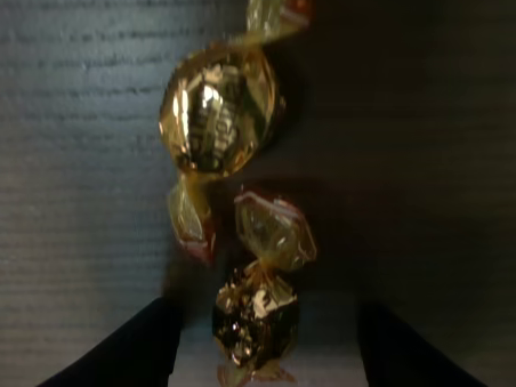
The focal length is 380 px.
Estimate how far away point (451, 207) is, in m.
0.087
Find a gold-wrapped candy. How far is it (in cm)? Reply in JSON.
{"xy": [255, 308], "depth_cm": 7.8}
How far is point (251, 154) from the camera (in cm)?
6.8
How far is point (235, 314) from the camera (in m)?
0.079
